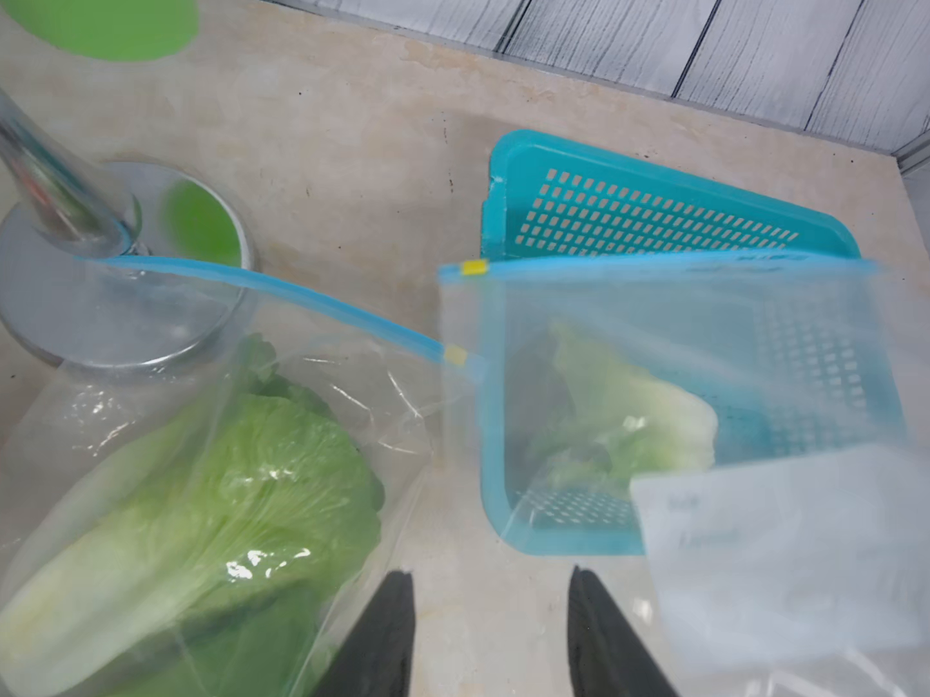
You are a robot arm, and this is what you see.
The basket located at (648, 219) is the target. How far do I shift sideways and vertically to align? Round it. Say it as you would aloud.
Fourteen centimetres right, one centimetre up

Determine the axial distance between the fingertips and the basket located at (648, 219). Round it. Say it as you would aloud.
Thirty centimetres

